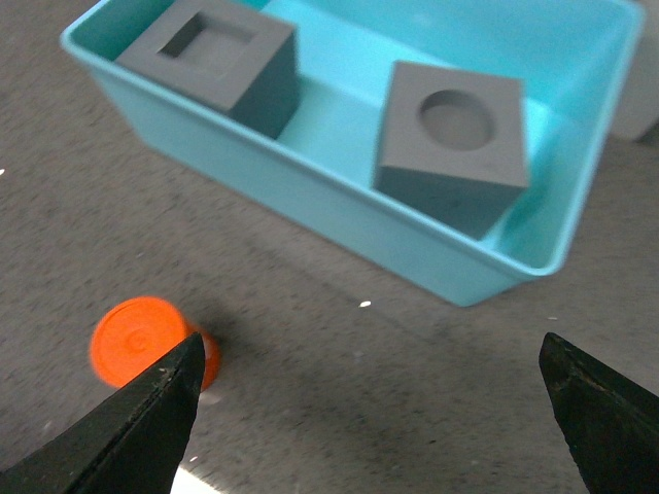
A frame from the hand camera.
(1) Estimate the distance from the camera to the spot at (181, 186).
Solution: 32.8 cm
(2) Can you tell how far the spot at (313, 248) is from the camera?
Solution: 31.1 cm
(3) Which is closer to where the photo was taken from, the spot at (9, 143) or the spot at (123, 340)?
Solution: The spot at (123, 340)
